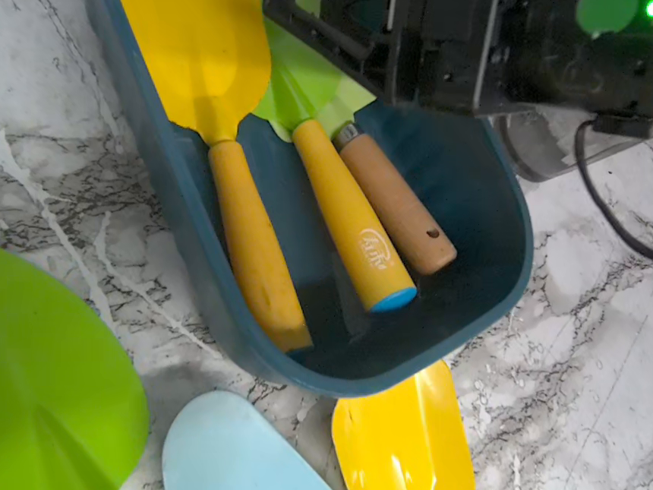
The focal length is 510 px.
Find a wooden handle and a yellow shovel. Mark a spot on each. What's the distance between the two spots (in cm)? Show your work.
Wooden handle: pixel (418, 235), depth ≈ 25.5 cm
Yellow shovel: pixel (403, 450), depth ≈ 23.7 cm
Offset across the image ≈ 9.4 cm
Depth offset = 25.5 - 23.7 = 1.8 cm
Total distance = √(offset across the image² + depth offset²) = √(9.4² + 1.8²) = 9.6 cm
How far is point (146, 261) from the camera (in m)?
0.224
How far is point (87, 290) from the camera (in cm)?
21.0
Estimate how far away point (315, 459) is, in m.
0.232
